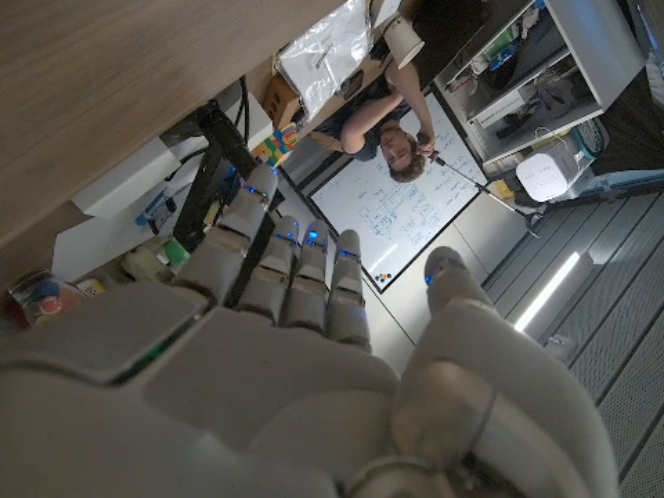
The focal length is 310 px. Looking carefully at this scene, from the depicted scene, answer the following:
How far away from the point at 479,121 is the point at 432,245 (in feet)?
2.997

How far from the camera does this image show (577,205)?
2.271m

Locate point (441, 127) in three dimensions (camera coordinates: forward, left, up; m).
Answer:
(2.114, -0.787, 0.791)

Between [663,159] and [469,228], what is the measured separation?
1.181 metres

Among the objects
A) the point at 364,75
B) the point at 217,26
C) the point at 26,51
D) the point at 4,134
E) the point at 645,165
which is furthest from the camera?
the point at 645,165

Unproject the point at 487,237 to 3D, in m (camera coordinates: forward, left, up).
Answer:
(2.411, -1.295, 0.090)

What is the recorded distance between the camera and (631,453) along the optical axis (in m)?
0.987

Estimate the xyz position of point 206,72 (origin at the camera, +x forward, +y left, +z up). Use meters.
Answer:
(0.407, 0.153, 0.203)

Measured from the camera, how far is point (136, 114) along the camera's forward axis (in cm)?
38.1

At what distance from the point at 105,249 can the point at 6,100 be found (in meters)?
0.566

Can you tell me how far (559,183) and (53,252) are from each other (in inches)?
86.87

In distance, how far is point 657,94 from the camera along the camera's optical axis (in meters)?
1.506

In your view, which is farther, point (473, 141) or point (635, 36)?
point (473, 141)

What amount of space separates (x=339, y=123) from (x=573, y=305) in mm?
1607

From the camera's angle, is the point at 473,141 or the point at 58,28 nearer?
the point at 58,28

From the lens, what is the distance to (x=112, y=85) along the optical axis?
323 millimetres

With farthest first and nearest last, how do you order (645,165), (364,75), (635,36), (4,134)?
(645,165) > (635,36) > (364,75) > (4,134)

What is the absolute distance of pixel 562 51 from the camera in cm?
148.4

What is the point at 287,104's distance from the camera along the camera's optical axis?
664 mm

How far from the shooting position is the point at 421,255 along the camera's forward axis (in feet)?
7.248

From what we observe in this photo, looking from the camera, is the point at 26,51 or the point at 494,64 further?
the point at 494,64

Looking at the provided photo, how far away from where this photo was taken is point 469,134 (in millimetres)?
2192

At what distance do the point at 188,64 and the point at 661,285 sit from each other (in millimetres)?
2062
